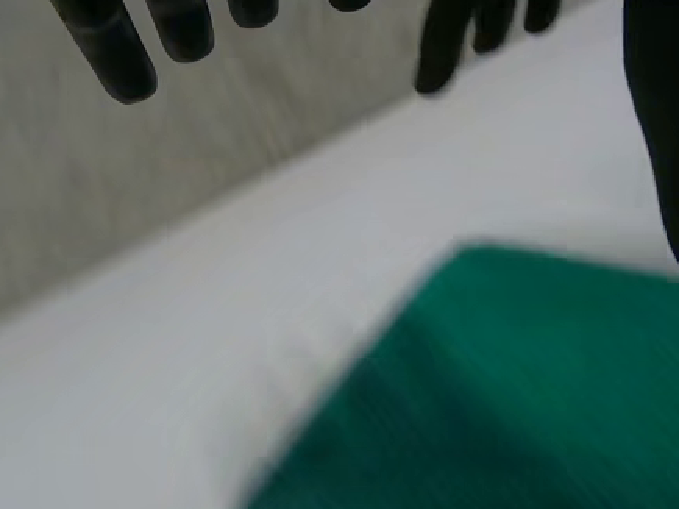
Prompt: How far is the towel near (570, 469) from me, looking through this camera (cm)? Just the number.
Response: 22.1

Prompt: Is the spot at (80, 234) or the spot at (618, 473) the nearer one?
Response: spot at (618, 473)

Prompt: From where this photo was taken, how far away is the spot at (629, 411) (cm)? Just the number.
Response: 23.1

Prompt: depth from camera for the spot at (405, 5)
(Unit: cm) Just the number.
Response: 74.4

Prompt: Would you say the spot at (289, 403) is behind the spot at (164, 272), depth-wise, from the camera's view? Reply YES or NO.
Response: NO.

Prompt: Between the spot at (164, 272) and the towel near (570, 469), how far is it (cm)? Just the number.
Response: 44.3

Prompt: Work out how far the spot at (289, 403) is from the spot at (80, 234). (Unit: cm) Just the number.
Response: 45.0

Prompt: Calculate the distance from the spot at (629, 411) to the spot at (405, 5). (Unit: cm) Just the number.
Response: 63.2

